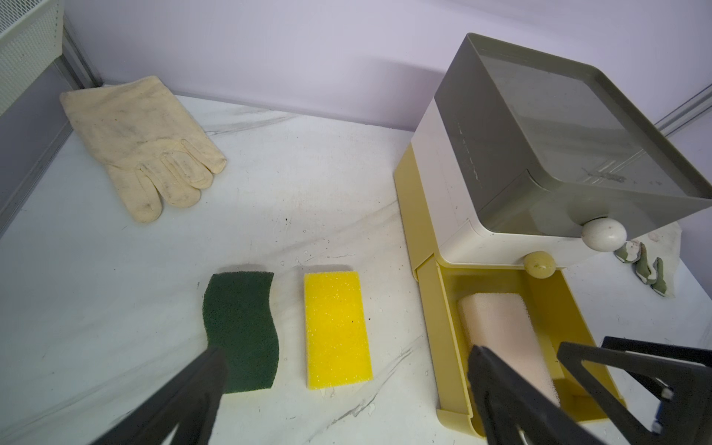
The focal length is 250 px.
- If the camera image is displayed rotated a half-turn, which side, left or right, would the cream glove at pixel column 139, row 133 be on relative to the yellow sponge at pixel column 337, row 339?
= right
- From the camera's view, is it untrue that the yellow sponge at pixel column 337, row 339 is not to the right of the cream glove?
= yes
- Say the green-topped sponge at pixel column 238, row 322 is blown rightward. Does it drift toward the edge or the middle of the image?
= the middle
